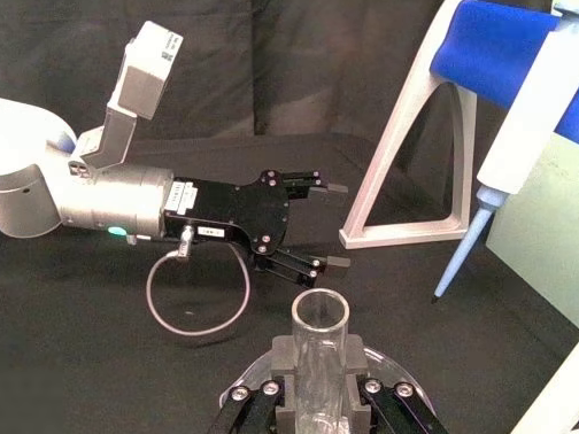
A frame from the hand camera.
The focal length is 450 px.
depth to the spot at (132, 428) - 31.8 centimeters
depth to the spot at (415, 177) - 85.9 centimeters
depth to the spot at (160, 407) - 33.4 centimeters
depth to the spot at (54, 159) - 33.1 centimeters
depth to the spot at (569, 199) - 77.0 centimeters
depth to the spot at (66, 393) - 33.8 centimeters
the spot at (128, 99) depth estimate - 26.2 centimeters
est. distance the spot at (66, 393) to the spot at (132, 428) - 6.3 centimeters
